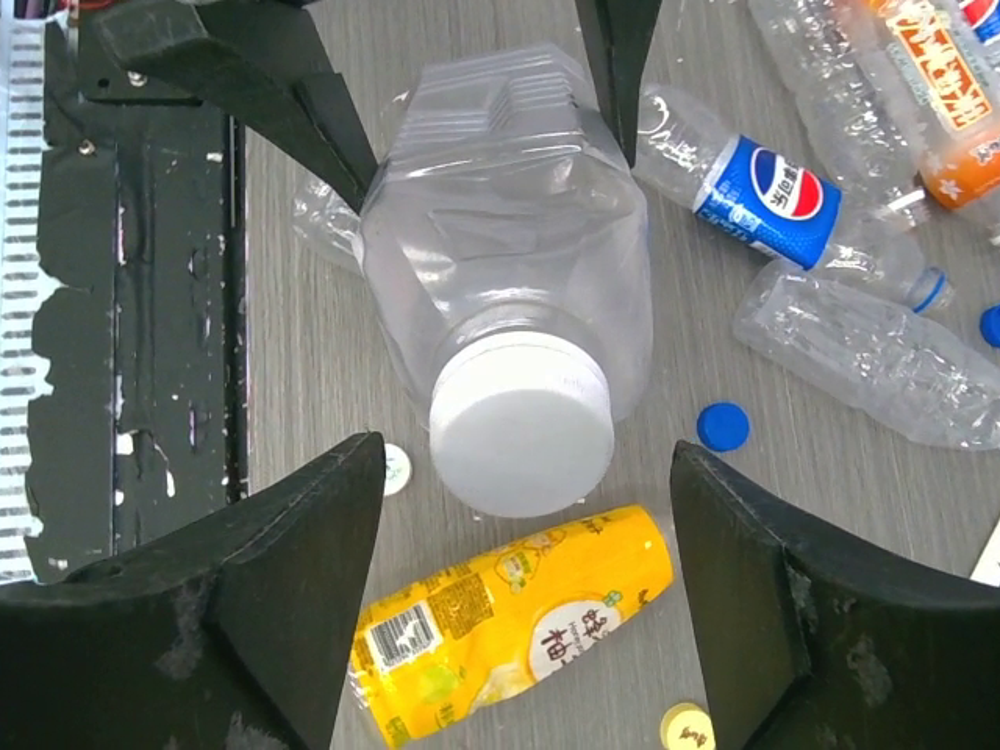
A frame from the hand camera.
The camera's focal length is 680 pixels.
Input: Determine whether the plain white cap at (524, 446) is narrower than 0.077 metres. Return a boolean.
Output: true
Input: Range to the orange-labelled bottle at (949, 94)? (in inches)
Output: Estimated at 16.6 inches.
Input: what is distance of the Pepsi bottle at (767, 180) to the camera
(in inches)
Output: The camera is 15.6 inches from the Pepsi bottle at (767, 180).
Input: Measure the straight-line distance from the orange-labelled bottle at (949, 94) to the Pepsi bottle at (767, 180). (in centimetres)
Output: Around 14.0 centimetres.
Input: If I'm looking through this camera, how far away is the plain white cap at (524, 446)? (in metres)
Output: That's 0.144 metres.
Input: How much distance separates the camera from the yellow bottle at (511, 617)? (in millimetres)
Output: The camera is 334 millimetres from the yellow bottle at (511, 617).
